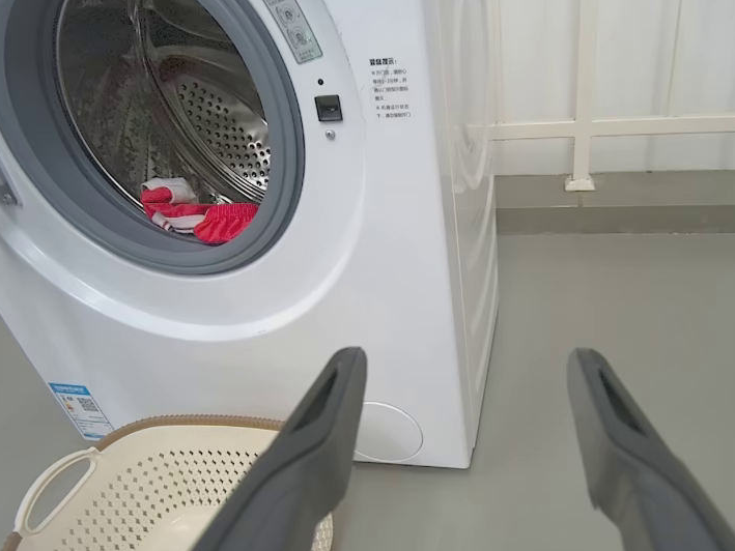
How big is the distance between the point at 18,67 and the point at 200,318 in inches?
12.04

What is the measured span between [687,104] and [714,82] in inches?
2.79

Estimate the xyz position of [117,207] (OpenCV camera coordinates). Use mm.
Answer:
(-286, -78, 640)

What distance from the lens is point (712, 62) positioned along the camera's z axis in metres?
1.042

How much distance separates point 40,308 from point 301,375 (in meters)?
0.336

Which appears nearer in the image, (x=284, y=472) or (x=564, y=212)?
(x=284, y=472)

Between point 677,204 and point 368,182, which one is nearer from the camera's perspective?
point 368,182

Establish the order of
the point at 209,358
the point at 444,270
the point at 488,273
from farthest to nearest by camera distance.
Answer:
1. the point at 488,273
2. the point at 209,358
3. the point at 444,270

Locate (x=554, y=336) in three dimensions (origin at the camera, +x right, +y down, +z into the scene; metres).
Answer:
(0.318, 0.105, 0.839)

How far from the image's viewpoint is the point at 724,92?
1061 mm

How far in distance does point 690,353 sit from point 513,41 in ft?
2.610

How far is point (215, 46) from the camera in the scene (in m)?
0.794

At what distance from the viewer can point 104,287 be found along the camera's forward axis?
0.650m

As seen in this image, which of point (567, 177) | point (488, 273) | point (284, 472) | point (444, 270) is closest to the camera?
point (284, 472)

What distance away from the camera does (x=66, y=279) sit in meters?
0.650

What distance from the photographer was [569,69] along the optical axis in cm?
112.5

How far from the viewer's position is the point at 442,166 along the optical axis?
449mm

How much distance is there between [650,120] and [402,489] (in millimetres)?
969

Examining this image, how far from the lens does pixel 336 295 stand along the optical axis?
537 millimetres

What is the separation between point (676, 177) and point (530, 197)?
38.2cm

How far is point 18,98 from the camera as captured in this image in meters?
0.554

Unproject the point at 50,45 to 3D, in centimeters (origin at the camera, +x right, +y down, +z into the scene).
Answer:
(-32.6, -23.9, 57.7)
